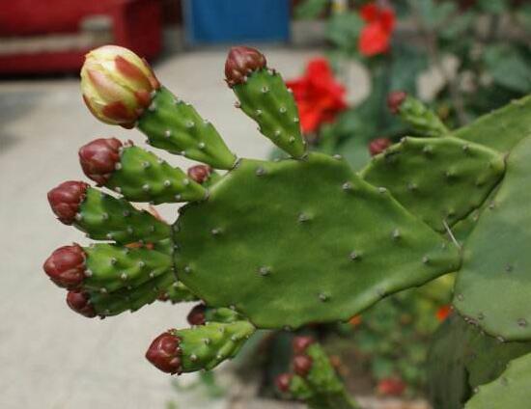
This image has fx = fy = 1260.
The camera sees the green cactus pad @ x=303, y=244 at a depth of 28.2 inches.
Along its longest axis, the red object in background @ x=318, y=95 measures 3.6 inches.
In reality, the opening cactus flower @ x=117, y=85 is 1.6 inches wide.
